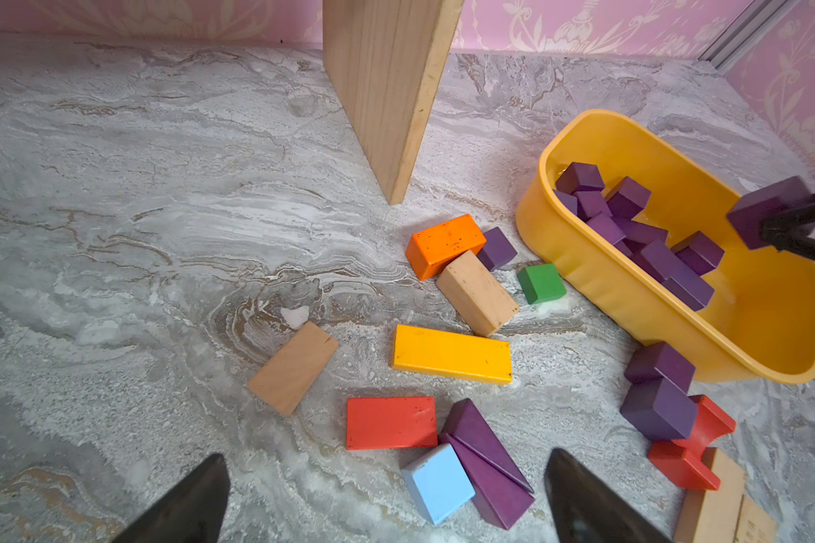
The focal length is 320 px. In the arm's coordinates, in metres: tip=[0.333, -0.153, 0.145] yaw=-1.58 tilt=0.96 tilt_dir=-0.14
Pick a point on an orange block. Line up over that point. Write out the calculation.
Orange block: pixel (435, 246)
Spot straight below the gripper: (349, 463)
Error right in the picture ≈ 0.059 m
Error up in the picture ≈ 0.146 m
Picture right, in the arm's axes = (cos(yaw), sin(yaw)) = (cos(-1.58), sin(-1.58)) = (-0.009, -1.000)
Picture up, in the arm's axes = (-sin(yaw), cos(yaw)) = (1.000, -0.009)
Move = error right · picture right + error up · picture up = 0.059 · (-0.009, -1.000) + 0.146 · (1.000, -0.009) = (0.145, -0.060) m
Target = tip + move = (0.333, -0.153) + (0.145, -0.060) = (0.478, -0.213) m
Distance to move = √(0.145² + (-0.060)²) = 0.157 m
Lined up before moving (within 0.02 m)? 0.157 ≥ 0.02, so no
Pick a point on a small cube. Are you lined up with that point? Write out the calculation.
Small cube: pixel (438, 482)
Spot straight below the gripper: (349, 463)
Error right in the picture ≈ 0.050 m
Error up in the picture ≈ -0.010 m
Picture right, in the arm's axes = (cos(yaw), sin(yaw)) = (cos(-1.58), sin(-1.58)) = (-0.009, -1.000)
Picture up, in the arm's axes = (-sin(yaw), cos(yaw)) = (1.000, -0.009)
Move = error right · picture right + error up · picture up = 0.050 · (-0.009, -1.000) + (-0.010) · (1.000, -0.009) = (-0.010, -0.050) m
Target = tip + move = (0.333, -0.153) + (-0.010, -0.050) = (0.323, -0.203) m
Distance to move = √((-0.010)² + (-0.050)²) = 0.051 m
Lined up (within 0.02 m)? 0.051 ≥ 0.02, so no
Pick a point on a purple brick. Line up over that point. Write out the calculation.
Purple brick: pixel (659, 408)
Spot straight below the gripper: (349, 463)
Error right in the picture ≈ 0.220 m
Error up in the picture ≈ 0.033 m
Picture right, in the arm's axes = (cos(yaw), sin(yaw)) = (cos(-1.58), sin(-1.58)) = (-0.009, -1.000)
Picture up, in the arm's axes = (-sin(yaw), cos(yaw)) = (1.000, -0.009)
Move = error right · picture right + error up · picture up = 0.220 · (-0.009, -1.000) + 0.033 · (1.000, -0.009) = (0.031, -0.220) m
Target = tip + move = (0.333, -0.153) + (0.031, -0.220) = (0.364, -0.373) m
Distance to move = √(0.031² + (-0.220)²) = 0.222 m
Lined up before moving (within 0.02 m)? 0.222 ≥ 0.02, so no
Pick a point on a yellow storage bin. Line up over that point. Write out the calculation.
Yellow storage bin: pixel (758, 332)
Spot straight below the gripper: (349, 463)
Error right in the picture ≈ 0.350 m
Error up in the picture ≈ 0.095 m
Picture right, in the arm's axes = (cos(yaw), sin(yaw)) = (cos(-1.58), sin(-1.58)) = (-0.009, -1.000)
Picture up, in the arm's axes = (-sin(yaw), cos(yaw)) = (1.000, -0.009)
Move = error right · picture right + error up · picture up = 0.350 · (-0.009, -1.000) + 0.095 · (1.000, -0.009) = (0.092, -0.351) m
Target = tip + move = (0.333, -0.153) + (0.092, -0.351) = (0.425, -0.504) m
Distance to move = √(0.092² + (-0.351)²) = 0.363 m
Lined up before moving (within 0.02 m)? 0.363 ≥ 0.02, so no
